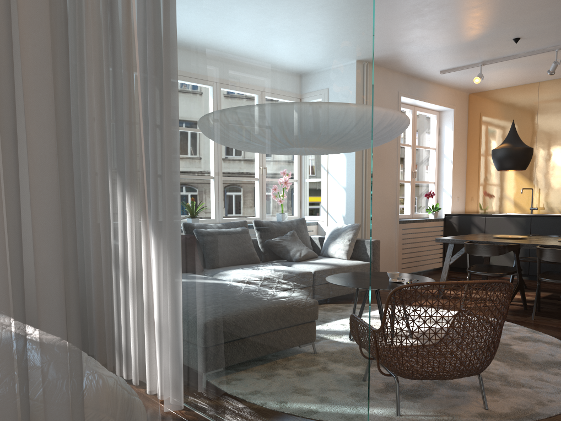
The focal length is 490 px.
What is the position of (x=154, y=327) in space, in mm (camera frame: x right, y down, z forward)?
(-275, 255, 1045)

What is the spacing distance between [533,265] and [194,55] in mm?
5850

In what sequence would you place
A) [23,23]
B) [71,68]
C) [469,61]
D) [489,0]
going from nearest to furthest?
[23,23], [71,68], [489,0], [469,61]

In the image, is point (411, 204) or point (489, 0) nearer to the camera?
point (489, 0)

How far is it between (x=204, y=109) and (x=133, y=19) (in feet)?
4.16

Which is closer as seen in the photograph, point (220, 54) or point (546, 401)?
point (220, 54)

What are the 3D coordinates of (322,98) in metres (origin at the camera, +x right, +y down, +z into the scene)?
(0.15, -0.40, 1.80)

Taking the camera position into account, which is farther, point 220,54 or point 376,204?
point 376,204

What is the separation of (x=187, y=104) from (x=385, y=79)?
14.9ft

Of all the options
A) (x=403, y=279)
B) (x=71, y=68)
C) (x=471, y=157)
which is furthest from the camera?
(x=471, y=157)

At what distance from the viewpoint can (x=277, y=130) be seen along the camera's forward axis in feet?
6.48

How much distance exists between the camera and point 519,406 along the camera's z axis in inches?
98.3

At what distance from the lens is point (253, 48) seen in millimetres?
2076

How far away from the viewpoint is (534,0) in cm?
430

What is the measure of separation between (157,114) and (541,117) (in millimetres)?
6477

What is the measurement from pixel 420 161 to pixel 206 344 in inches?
2107

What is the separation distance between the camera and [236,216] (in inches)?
86.1

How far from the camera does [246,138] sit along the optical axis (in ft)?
6.96

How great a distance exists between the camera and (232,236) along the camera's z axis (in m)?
2.21

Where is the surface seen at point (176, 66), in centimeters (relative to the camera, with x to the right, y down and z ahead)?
(-50, -68, 239)

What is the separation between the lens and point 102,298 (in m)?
1.02

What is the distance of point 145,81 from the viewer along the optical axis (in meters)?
2.55

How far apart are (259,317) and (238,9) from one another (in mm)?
1320
